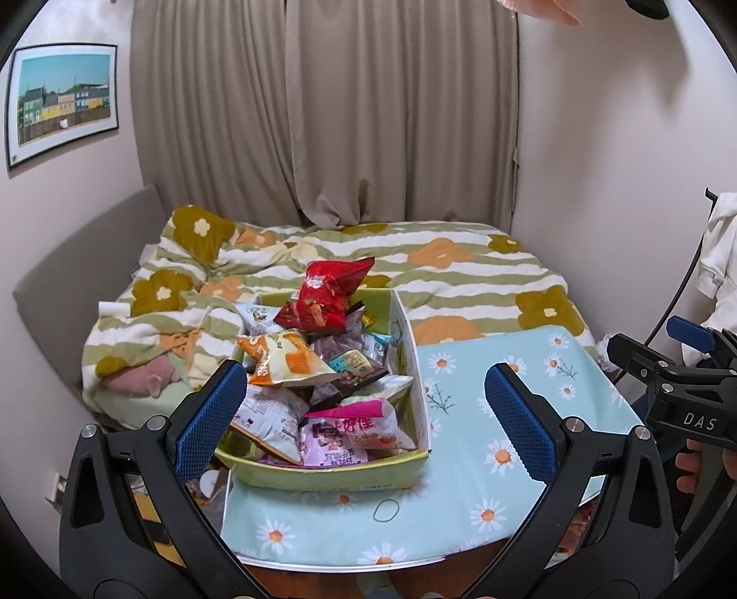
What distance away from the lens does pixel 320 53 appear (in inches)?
39.22

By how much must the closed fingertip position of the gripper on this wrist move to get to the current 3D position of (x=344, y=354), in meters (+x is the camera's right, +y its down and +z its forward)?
(-0.026, 0.047, 0.190)

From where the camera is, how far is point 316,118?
3.891ft

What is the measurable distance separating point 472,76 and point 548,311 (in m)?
1.220

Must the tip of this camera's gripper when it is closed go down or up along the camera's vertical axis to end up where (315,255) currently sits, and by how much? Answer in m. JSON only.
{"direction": "up", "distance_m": 0.152}

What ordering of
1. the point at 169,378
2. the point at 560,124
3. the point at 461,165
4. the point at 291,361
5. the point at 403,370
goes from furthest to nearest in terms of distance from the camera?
the point at 461,165 → the point at 560,124 → the point at 169,378 → the point at 403,370 → the point at 291,361

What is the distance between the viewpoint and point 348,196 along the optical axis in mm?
1427

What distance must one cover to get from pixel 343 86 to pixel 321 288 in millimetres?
1227

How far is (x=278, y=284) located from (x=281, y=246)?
22.4 cm

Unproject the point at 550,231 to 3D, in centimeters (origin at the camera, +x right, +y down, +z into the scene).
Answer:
(91.6, -25.8, 118.1)

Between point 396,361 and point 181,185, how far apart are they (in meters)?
1.547

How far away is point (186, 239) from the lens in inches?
41.21

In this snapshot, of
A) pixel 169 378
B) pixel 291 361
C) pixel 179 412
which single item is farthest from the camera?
pixel 169 378

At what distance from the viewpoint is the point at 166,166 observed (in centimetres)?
118.2

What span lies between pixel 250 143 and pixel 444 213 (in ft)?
3.734

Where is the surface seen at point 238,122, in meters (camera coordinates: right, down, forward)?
(-0.645, -0.808, 1.154)

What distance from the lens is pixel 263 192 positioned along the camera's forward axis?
4.663 feet

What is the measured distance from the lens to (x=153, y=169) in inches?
46.15

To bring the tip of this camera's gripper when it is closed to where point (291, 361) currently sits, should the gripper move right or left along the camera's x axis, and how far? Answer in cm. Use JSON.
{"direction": "left", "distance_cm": 7.9}

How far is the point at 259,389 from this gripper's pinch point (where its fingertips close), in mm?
194

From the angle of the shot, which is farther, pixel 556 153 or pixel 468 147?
pixel 468 147

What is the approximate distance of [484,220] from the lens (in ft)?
5.256

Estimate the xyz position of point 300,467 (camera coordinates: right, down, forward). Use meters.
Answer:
(-0.073, 0.201, 0.255)

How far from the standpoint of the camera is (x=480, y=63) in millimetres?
1062

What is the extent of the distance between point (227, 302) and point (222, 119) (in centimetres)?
98.2

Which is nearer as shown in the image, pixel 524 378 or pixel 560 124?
pixel 524 378

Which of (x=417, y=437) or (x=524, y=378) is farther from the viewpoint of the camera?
(x=524, y=378)
